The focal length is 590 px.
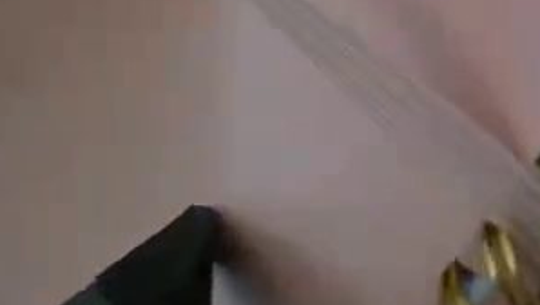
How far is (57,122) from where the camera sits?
125 mm

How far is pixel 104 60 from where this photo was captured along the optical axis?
11.7 cm

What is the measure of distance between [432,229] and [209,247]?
0.113ft

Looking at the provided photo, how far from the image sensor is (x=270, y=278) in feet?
0.33

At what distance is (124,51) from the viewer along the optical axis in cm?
11.5

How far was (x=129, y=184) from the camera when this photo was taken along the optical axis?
118 mm

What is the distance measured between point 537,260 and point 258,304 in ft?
0.16

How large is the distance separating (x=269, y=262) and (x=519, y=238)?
4.3 cm

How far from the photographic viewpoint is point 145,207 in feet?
0.38

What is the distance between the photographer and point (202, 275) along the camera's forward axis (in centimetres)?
8.7

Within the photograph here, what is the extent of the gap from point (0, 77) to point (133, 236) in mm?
48

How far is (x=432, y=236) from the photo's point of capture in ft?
0.27

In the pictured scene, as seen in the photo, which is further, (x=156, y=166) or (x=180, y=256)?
(x=156, y=166)

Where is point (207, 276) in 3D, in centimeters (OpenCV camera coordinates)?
(-1.0, 1.9, 9.2)

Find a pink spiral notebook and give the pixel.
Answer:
(270, 69)

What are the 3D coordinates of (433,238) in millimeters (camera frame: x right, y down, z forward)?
(22, 12, 81)
